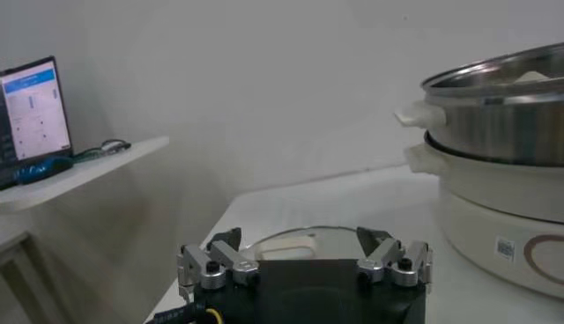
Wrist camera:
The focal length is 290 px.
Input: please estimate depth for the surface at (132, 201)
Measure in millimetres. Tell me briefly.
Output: The depth of the surface at (132, 201) is 862 mm.
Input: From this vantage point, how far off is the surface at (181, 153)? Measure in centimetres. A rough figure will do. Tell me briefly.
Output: The surface at (181, 153) has a depth from the camera of 79 cm.
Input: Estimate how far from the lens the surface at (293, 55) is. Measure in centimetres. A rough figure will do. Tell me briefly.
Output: The surface at (293, 55) lies at roughly 67 cm from the camera.
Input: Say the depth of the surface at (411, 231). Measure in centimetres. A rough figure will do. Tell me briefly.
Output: From the viewpoint of this photo, the surface at (411, 231) is 45 cm away.
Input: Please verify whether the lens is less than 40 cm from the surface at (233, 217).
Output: no
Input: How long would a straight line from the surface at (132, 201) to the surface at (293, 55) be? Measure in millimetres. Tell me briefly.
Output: The estimated distance from the surface at (293, 55) to the surface at (132, 201) is 627 mm.
